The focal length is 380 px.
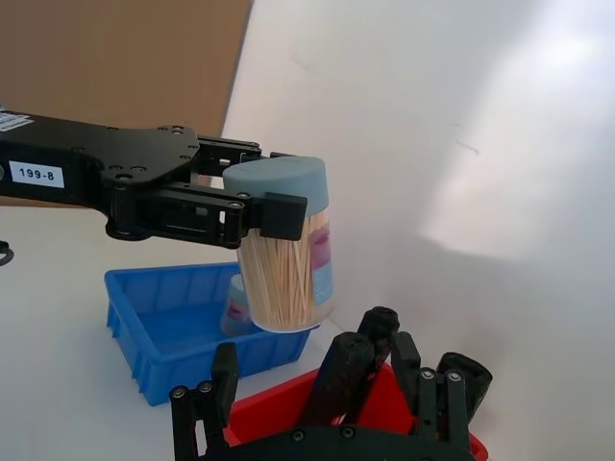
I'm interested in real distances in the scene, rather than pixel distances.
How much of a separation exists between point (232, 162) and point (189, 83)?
67.7 cm

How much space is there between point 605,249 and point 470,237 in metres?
0.142

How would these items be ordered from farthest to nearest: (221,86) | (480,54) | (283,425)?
(221,86)
(480,54)
(283,425)

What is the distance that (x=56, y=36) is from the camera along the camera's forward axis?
620mm

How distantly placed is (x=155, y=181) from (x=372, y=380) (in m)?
0.349

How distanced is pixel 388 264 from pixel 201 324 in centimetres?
29.4

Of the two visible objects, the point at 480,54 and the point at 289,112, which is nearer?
the point at 480,54

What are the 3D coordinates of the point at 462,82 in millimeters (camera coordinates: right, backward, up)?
(208, -498, 198)

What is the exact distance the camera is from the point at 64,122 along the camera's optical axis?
0.184m

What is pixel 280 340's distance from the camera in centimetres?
48.6

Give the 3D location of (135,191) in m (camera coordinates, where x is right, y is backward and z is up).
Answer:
(-0.065, -0.143, 0.015)

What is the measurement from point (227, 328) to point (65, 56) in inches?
21.30

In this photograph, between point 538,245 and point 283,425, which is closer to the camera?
point 283,425

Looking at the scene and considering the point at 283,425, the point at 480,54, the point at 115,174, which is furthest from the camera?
the point at 480,54

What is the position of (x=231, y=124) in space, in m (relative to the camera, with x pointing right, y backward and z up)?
(-0.175, -0.888, 0.251)

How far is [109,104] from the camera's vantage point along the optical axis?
72.1 centimetres

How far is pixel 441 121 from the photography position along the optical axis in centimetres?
52.1

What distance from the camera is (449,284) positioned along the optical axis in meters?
0.516

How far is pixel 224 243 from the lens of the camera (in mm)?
151

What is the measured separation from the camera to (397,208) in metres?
0.574

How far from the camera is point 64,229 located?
67.7 cm

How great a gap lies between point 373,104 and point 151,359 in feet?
1.572
